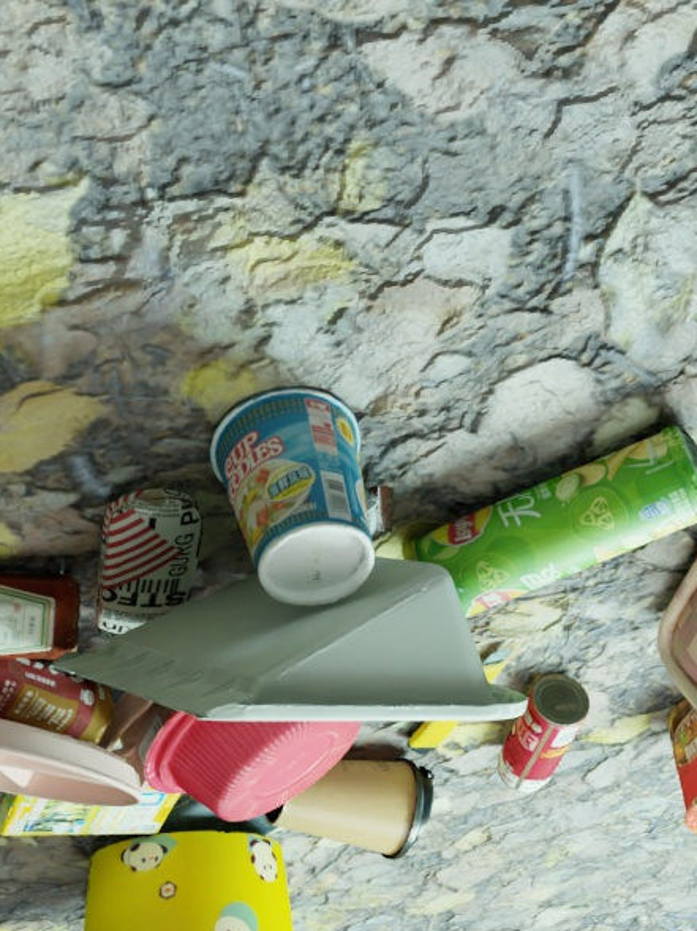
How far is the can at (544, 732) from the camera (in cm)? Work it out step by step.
Endpoints: (570, 676), (514, 787)
True size: about 11.2 cm
Size in the image = sqrt((570 - 514)^2 + (787 - 676)^2) = 124 px
Focal length: about 1450 px
Depth = focal length * true size / size in the image = 1450 * 11.2 / 124 = 131.0 cm
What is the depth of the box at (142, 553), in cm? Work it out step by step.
Endpoints: (138, 490), (138, 626)
True size: about 9.3 cm
Size in the image = 626 - 490 = 136 px
Depth = focal length * true size / size in the image = 1450 * 9.3 / 136 = 99.2 cm
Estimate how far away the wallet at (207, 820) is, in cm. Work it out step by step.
Endpoints: (161, 824), (274, 828)
True size: about 10.6 cm
Size in the image = sqrt((274 - 161)^2 + (828 - 824)^2) = 113 px
Depth = focal length * true size / size in the image = 1450 * 10.6 / 113 = 136.0 cm
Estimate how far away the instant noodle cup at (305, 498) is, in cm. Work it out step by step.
Endpoints: (297, 388), (299, 606)
True size: about 13.4 cm
Size in the image = sqrt((299 - 297)^2 + (606 - 388)^2) = 218 px
Depth = focal length * true size / size in the image = 1450 * 13.4 / 218 = 89.1 cm
